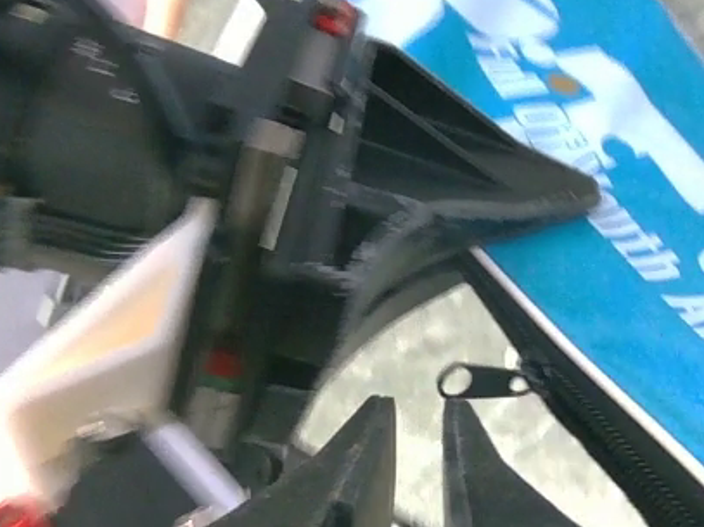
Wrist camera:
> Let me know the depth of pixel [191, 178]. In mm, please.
The depth is 137 millimeters.
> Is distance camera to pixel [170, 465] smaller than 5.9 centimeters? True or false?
false
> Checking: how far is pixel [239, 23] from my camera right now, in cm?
69.5 centimeters from the camera.
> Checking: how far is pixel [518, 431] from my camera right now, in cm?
Close to 40.2 centimeters.
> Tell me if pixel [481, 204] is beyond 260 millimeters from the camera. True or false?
false
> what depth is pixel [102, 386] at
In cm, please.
About 11.0 centimeters from the camera.
